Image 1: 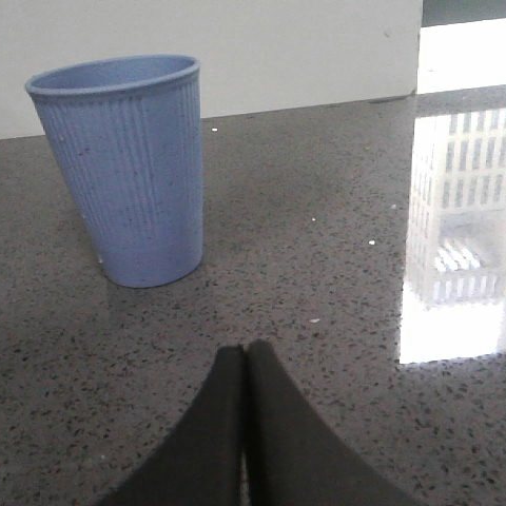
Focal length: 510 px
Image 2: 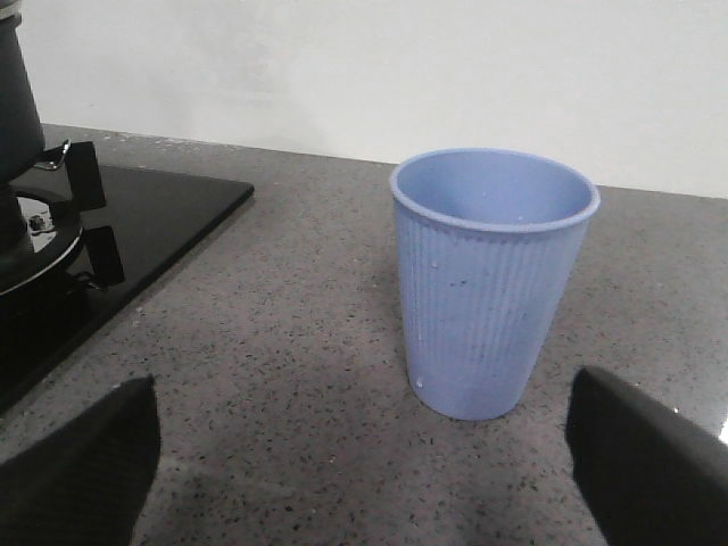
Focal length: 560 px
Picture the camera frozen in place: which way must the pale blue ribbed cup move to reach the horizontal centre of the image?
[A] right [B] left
[B] left
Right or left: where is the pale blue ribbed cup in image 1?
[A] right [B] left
[B] left
